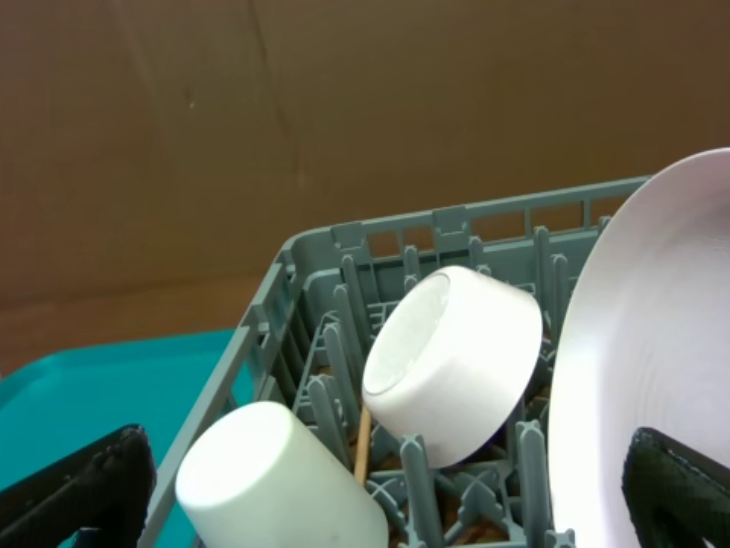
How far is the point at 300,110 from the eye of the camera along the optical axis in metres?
0.562

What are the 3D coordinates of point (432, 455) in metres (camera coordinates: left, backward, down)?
(-0.036, -0.260, 0.096)

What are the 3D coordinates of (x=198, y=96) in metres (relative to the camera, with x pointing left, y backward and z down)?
(0.189, -0.568, -0.202)

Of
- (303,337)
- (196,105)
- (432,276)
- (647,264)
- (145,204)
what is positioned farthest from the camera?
(145,204)

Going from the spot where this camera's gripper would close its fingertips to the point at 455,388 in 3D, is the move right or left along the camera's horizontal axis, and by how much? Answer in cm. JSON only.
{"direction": "right", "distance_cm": 4.1}

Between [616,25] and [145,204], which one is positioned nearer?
[616,25]

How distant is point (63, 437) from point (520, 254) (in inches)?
16.88

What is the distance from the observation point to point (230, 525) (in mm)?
192

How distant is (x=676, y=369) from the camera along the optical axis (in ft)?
0.641

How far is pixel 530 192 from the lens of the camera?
1.889ft

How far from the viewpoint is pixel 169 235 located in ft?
2.157

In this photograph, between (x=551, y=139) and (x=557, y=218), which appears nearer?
(x=557, y=218)

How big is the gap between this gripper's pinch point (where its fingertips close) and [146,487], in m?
0.046

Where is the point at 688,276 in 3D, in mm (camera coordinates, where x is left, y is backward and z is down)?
(-131, -193, 1)

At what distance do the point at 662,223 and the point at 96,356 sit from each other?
53.0 centimetres

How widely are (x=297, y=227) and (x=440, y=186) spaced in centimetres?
18.7

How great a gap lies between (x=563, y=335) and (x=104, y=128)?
581 millimetres

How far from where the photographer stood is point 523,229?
1.502ft

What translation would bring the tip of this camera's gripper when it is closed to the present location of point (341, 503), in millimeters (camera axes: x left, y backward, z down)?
(14, -121, 65)

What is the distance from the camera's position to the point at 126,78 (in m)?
0.567

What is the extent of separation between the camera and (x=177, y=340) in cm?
51.3

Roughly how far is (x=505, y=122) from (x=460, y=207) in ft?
0.547

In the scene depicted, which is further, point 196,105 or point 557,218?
point 196,105

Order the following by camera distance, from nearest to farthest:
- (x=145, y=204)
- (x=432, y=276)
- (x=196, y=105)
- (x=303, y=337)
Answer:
(x=432, y=276), (x=303, y=337), (x=196, y=105), (x=145, y=204)

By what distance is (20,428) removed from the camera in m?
0.452

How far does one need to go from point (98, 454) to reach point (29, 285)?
0.777m

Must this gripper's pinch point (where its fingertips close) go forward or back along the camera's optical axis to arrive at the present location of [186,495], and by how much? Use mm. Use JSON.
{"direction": "forward", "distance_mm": 105}
